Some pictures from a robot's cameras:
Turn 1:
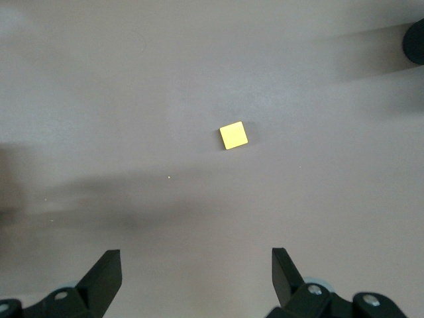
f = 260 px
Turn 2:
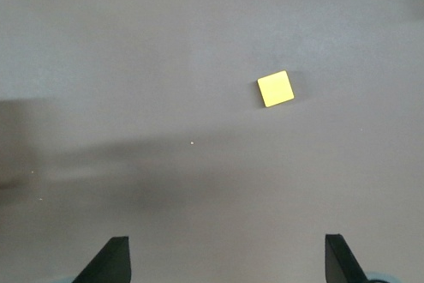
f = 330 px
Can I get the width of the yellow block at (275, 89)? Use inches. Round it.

2 inches.

